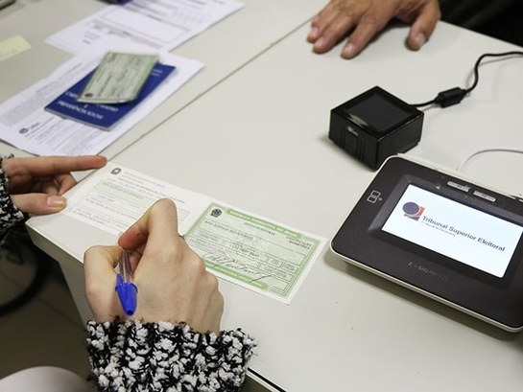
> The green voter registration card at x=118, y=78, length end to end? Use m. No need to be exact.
It measures roughly 0.09 m.
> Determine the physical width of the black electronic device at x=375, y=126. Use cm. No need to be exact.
Best guess: 7 cm.
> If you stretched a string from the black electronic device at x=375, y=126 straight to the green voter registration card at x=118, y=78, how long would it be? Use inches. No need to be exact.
It's about 10 in.
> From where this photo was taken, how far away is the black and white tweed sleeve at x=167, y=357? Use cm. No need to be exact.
It's roughly 60 cm from the lens.
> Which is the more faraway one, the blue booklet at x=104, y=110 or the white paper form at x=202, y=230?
I think the blue booklet.
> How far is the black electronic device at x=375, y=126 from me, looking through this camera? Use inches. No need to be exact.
The black electronic device at x=375, y=126 sits about 29 in away.
